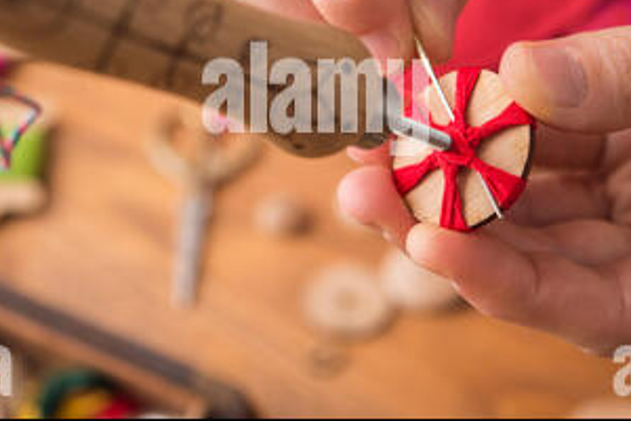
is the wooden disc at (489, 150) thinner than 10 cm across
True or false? True.
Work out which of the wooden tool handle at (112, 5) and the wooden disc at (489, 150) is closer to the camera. The wooden tool handle is closest.
